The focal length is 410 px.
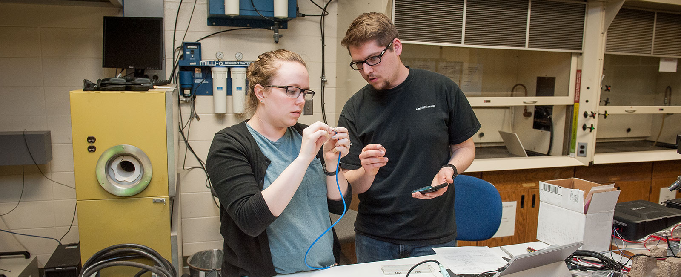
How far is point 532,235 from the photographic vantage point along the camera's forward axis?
9.71 feet

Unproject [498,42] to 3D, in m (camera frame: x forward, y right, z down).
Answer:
(2.79, 1.06, -0.64)

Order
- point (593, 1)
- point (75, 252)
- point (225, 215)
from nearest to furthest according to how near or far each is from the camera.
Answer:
1. point (225, 215)
2. point (75, 252)
3. point (593, 1)

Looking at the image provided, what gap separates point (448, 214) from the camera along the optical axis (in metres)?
1.62

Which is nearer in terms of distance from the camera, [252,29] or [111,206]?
[111,206]

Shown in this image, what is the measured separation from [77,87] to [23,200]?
2.65 ft

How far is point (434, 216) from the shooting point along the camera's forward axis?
1.57m

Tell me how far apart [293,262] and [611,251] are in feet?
3.91

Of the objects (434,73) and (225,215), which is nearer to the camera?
(225,215)

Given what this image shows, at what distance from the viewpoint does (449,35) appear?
2.67 m

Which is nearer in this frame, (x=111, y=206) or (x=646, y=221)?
(x=646, y=221)

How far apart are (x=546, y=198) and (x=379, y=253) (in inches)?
27.1

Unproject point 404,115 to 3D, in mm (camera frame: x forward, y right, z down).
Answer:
(1575, 242, -88)

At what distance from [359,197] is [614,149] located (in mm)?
2697

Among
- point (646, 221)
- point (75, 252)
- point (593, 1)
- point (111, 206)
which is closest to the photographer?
point (646, 221)

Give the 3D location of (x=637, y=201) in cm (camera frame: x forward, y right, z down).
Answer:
(186, 133, 28)

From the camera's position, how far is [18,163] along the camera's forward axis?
2465 mm

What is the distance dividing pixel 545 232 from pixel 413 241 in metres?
0.54

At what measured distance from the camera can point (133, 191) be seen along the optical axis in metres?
2.06

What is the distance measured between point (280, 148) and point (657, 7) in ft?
11.1

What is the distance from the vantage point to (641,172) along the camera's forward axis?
3256mm

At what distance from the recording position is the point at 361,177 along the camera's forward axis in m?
1.51

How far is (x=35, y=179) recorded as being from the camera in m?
2.65
